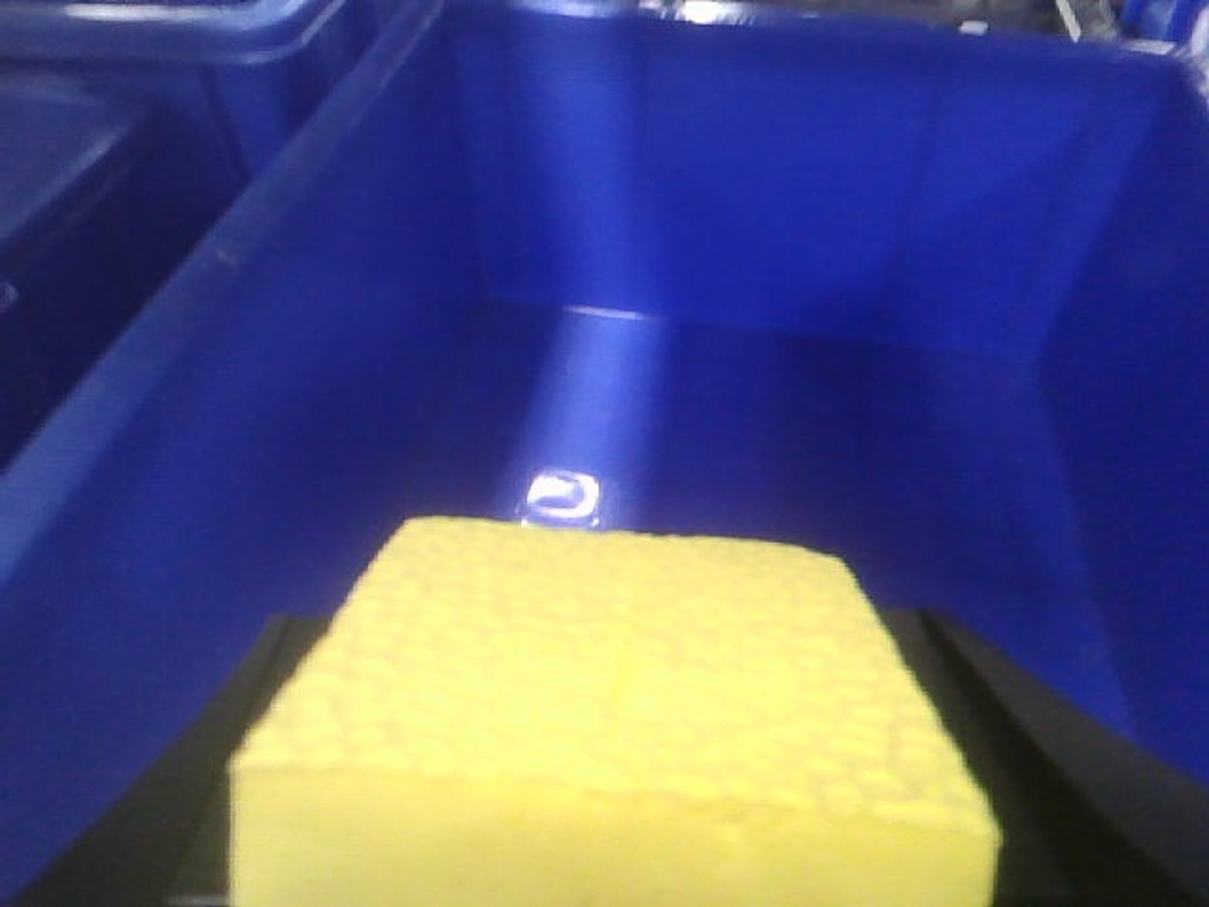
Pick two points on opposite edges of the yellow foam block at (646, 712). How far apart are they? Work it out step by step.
Real size ≈ 5.8 cm
Endpoints: (271, 712), (932, 712)
Size in the image = 932 - 271 = 661 px
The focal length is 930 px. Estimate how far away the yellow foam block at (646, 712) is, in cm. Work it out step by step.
Depth = focal length * real size / size in the image = 930 * 5.8 / 661 = 8.2 cm
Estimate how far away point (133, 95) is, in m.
0.370
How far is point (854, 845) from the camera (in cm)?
7.1
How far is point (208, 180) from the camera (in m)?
0.392
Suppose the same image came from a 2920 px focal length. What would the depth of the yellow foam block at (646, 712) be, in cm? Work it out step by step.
Depth = focal length * real size / size in the image = 2920 * 5.8 / 661 = 25.6 cm
